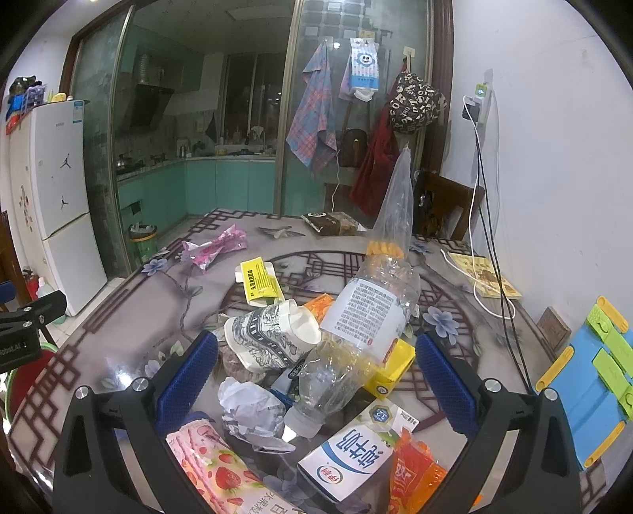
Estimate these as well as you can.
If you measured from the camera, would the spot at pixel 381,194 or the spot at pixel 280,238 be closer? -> the spot at pixel 280,238
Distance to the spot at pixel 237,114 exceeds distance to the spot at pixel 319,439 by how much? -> about 2432 millimetres
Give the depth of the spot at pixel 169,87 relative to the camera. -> about 1968 millimetres
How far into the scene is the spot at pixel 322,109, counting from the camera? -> about 901 millimetres
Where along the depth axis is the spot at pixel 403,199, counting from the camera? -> about 467 millimetres
